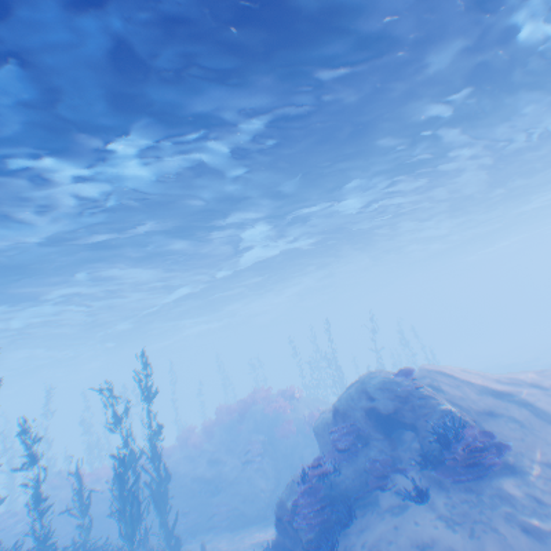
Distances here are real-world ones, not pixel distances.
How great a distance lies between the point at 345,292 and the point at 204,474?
4640 cm

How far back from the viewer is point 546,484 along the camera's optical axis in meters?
9.74

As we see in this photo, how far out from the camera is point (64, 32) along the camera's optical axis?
8124 mm

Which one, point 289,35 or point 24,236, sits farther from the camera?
point 24,236

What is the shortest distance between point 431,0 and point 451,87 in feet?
15.7

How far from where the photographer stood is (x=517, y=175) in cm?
2663

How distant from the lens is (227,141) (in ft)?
44.9

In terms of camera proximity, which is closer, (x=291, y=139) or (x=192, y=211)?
(x=291, y=139)

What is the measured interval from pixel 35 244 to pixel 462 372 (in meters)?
16.5

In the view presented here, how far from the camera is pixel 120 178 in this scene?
14.4m

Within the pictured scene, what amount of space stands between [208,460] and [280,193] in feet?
46.0

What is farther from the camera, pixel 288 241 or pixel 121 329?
pixel 121 329

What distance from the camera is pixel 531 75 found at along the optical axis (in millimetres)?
14028

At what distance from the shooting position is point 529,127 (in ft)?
62.0

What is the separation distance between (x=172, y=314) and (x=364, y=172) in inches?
1158

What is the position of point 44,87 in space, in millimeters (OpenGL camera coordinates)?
(-5024, 4174, -9505)

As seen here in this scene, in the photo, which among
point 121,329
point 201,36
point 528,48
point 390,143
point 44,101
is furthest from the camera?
point 121,329

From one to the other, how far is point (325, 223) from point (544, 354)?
2722 centimetres

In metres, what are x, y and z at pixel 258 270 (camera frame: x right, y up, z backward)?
(-1.20, 0.65, -34.44)

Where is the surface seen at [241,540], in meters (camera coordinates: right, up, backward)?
(-1.14, -9.59, -18.07)

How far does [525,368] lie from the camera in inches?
1411

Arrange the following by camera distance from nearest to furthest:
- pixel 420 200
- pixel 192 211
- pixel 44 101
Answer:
pixel 44 101 → pixel 192 211 → pixel 420 200

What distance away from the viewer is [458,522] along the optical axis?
9.34 meters
